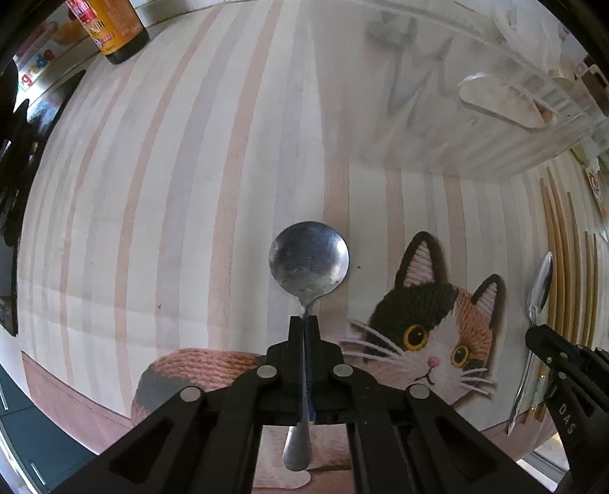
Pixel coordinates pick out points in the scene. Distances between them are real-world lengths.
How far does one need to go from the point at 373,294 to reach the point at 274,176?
0.351 feet

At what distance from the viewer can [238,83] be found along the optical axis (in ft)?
0.60

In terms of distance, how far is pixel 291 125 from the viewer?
0.17m

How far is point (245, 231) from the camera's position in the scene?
16.2 centimetres

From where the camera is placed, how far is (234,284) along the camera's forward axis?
157mm

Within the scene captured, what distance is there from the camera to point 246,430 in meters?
0.05

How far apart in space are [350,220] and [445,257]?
7.8 centimetres

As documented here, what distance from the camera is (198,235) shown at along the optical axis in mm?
161

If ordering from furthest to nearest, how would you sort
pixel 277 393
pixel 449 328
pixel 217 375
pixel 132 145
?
pixel 132 145 → pixel 449 328 → pixel 217 375 → pixel 277 393

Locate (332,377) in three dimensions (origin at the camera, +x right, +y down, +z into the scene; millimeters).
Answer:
(10, 44, 73)

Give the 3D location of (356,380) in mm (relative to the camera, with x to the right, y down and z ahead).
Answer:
(17, 44, 71)

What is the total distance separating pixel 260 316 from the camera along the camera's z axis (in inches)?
6.06

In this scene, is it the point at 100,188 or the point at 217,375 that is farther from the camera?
the point at 100,188

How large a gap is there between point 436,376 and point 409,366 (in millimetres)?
29

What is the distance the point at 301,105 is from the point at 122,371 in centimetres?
27.1

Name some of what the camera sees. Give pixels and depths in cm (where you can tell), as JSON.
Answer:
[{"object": "round-bowled metal spoon", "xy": [308, 262], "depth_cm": 14.4}, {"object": "dark sauce bottle", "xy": [115, 24]}, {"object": "striped cat placemat", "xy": [179, 187], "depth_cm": 16.7}]

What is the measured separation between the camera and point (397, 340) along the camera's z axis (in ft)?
0.50
